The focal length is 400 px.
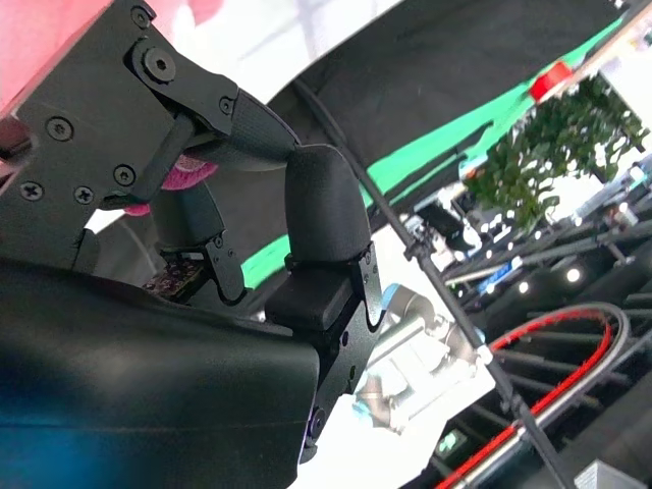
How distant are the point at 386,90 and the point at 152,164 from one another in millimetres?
728

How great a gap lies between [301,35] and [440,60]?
419mm

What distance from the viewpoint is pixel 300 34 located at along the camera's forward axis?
0.436 m

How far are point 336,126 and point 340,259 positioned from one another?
24.90 inches

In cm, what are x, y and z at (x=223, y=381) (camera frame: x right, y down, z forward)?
(-1.8, 2.3, 6.8)

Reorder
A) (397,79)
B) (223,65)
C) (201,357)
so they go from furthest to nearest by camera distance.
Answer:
(397,79) → (223,65) → (201,357)

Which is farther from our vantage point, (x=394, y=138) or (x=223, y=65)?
(x=394, y=138)

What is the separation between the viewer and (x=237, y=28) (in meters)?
0.367

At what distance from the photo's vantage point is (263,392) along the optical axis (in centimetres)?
7.5

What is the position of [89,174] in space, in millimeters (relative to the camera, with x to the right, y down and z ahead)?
(-40, -12, 67)

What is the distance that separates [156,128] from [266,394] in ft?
0.177

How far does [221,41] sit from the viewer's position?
1.209ft

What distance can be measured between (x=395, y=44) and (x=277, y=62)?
1.257ft

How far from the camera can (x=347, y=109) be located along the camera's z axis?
72.6 centimetres

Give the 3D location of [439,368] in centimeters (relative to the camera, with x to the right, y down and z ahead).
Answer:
(41.5, 45.4, 150.4)

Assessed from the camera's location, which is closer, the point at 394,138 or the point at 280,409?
the point at 280,409

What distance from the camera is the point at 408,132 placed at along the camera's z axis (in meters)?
0.750

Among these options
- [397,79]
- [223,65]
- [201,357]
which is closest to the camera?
[201,357]

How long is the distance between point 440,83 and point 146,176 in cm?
78.8

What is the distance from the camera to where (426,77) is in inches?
29.57

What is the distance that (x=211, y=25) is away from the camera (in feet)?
1.132

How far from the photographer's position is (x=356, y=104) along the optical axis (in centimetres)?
72.8

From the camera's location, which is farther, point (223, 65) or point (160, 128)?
point (223, 65)
